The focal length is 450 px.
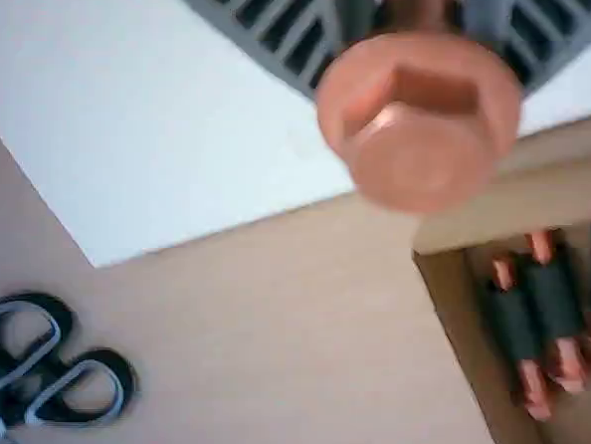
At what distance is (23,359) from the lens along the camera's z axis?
10.05 inches

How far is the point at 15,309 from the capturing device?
26.0cm

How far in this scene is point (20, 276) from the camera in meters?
0.266

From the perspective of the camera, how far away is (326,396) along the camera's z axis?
0.271 meters

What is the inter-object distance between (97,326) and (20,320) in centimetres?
4.2

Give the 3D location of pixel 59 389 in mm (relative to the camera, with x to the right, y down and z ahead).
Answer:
(-132, 94, 256)

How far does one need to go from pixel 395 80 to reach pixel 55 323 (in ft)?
0.844

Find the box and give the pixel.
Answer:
[451, 277]

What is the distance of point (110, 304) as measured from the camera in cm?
27.2

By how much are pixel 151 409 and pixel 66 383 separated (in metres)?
0.050

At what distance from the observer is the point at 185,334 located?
0.274 m

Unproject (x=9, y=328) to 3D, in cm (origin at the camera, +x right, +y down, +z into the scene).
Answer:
(-16.4, 6.1, 26.0)

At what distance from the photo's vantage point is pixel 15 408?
0.813 ft

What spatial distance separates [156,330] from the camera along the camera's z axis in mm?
274

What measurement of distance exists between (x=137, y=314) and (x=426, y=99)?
9.70 inches
